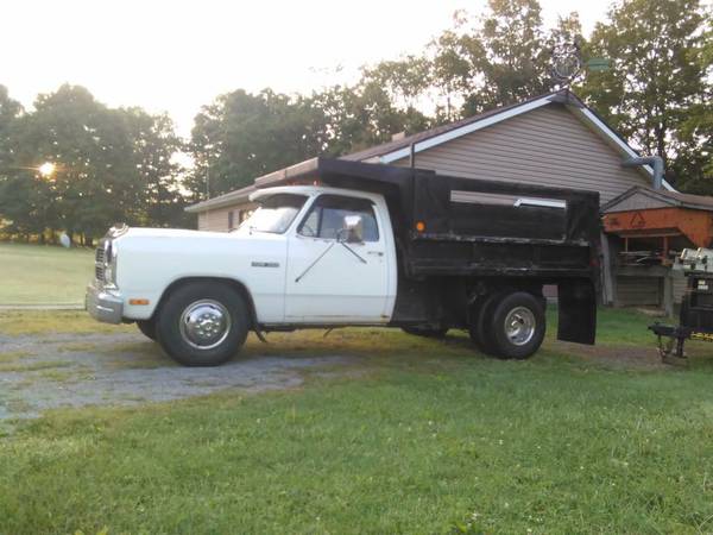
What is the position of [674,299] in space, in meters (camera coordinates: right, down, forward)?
(9.04, 0.90, 17.95)

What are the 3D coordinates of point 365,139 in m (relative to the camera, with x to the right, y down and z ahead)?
(0.59, -8.44, 41.72)

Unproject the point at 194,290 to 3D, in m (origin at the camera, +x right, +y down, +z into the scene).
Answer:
(-1.69, 0.24, 6.58)

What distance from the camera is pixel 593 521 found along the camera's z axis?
3250 millimetres

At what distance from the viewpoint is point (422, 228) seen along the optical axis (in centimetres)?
752

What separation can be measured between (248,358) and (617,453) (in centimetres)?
433

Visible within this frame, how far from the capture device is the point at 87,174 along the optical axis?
58.8 metres

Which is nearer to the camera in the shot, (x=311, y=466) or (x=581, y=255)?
(x=311, y=466)

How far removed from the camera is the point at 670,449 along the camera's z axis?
435 centimetres

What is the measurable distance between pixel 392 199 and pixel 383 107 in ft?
121

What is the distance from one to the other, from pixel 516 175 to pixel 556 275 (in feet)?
26.1

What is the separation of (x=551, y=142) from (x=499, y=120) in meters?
1.94

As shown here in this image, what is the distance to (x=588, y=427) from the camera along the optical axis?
4816 mm

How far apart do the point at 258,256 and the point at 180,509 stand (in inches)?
157

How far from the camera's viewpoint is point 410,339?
31.6 ft

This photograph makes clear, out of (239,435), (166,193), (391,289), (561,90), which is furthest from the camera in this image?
(166,193)

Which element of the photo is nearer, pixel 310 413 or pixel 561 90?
pixel 310 413

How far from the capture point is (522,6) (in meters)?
36.5

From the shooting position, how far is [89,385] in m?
5.63

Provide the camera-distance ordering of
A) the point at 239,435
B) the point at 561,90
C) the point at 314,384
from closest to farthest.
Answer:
the point at 239,435, the point at 314,384, the point at 561,90

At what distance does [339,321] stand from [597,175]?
40.6ft

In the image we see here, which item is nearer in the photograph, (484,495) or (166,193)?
(484,495)

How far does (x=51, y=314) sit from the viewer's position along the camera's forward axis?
1027cm
